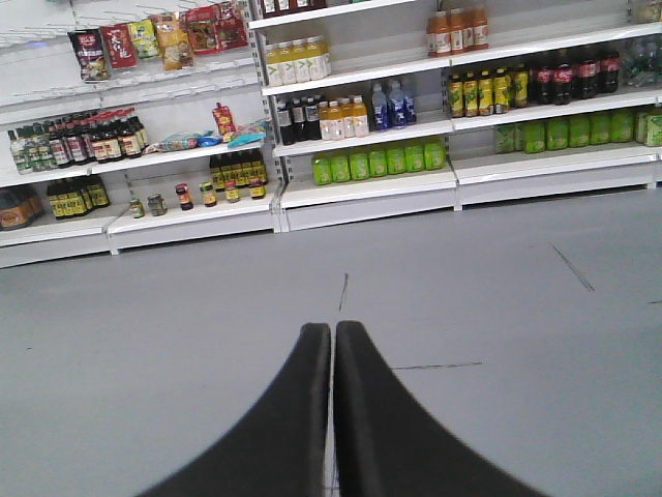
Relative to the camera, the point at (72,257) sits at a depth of 108.4 inches.
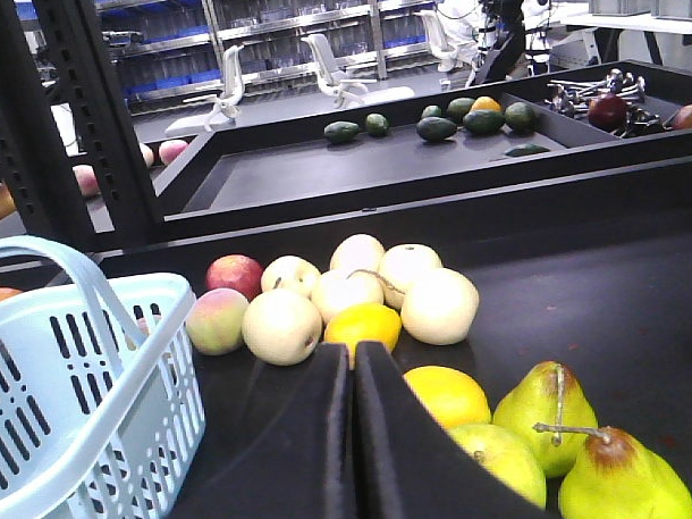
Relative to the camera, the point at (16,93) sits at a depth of 31.6 inches.
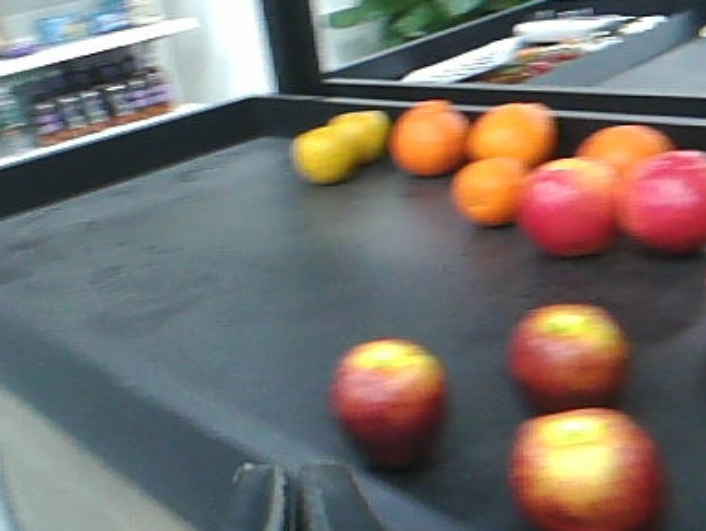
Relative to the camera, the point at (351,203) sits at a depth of 46.4 inches.
